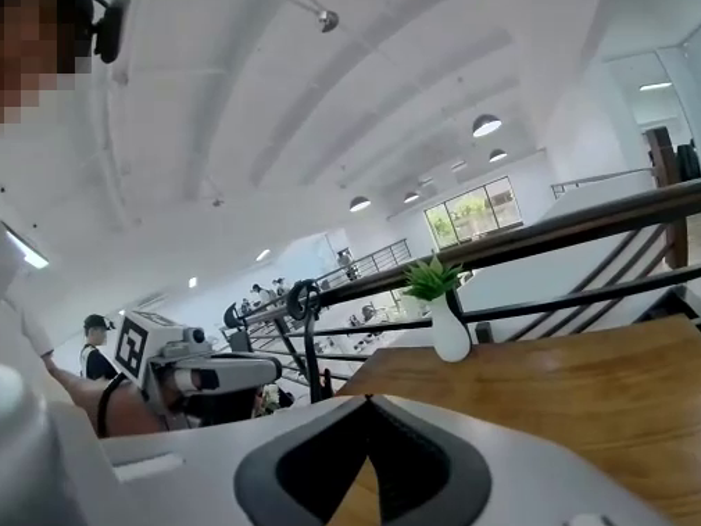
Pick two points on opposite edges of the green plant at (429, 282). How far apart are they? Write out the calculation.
True size ≈ 11.5 cm
Opposite edges: (424, 301), (437, 260)
Apparent size = √((437 − 424)² + (301 − 260)²) = 43 px
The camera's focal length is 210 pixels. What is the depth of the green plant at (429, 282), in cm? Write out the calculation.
Distance = focal length × true size ÷ apparent size = 210 × 11.5 ÷ 43 = 56.2 cm
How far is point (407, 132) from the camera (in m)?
4.103
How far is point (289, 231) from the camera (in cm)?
502.0
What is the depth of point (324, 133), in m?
3.461
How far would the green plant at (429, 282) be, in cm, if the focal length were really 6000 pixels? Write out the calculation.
Distance = focal length × true size ÷ apparent size = 6000 × 11.5 ÷ 43 = 1604.7 cm
